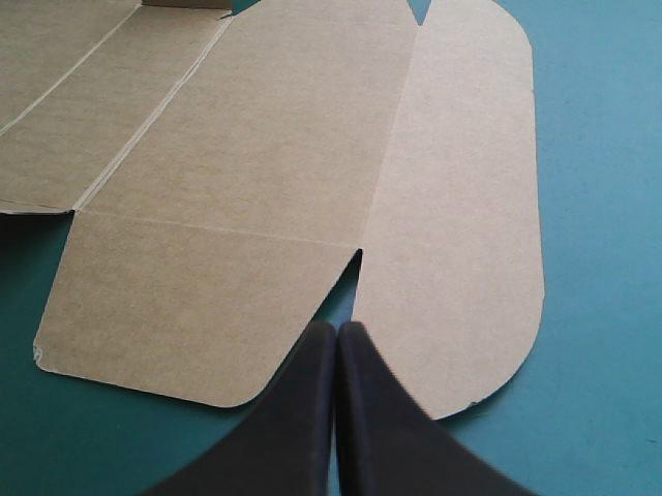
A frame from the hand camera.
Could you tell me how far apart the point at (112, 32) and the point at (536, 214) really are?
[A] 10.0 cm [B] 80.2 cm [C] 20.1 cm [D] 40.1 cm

D

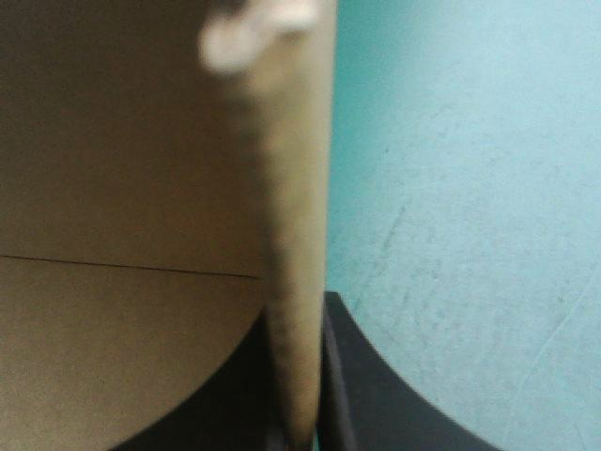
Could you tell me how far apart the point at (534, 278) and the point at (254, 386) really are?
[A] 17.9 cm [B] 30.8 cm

A

